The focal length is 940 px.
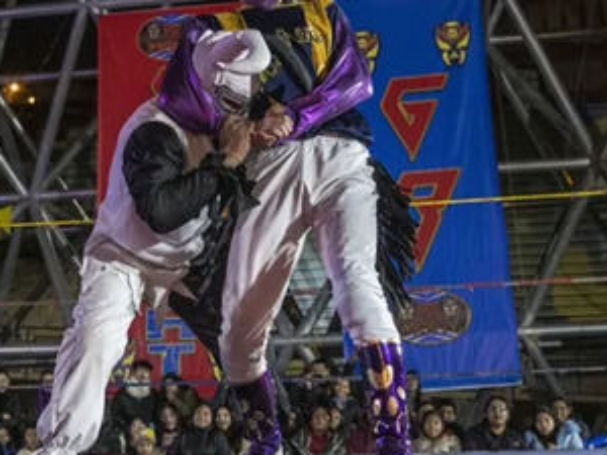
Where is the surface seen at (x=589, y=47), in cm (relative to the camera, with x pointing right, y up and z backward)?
(237, 149, -788)

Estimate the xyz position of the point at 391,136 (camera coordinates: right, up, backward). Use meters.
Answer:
(0.53, 0.55, -5.68)

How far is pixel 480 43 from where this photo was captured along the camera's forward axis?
574 centimetres

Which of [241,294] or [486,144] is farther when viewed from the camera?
[486,144]

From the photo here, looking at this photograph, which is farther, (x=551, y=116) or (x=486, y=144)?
(x=551, y=116)

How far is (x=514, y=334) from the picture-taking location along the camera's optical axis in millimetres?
5369

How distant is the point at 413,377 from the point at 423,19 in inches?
86.0

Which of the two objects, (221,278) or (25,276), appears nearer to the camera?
(221,278)

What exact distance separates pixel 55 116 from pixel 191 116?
205 inches

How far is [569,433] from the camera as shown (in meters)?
4.94

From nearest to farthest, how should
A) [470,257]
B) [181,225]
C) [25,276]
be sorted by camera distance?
[181,225]
[470,257]
[25,276]

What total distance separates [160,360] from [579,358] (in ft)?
12.4

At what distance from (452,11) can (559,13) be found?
2.52m

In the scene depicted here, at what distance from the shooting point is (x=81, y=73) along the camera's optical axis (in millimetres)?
7572

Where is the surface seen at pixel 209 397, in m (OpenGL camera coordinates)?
(-0.60, -1.07, -6.02)

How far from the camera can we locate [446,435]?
5015 millimetres

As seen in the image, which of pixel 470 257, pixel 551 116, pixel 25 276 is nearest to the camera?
pixel 470 257

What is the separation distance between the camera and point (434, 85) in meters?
5.72

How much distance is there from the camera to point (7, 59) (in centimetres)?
855

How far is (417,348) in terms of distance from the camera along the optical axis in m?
5.44

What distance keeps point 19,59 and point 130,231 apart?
7104 millimetres

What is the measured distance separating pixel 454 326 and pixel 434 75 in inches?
59.4

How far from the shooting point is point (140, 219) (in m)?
1.96
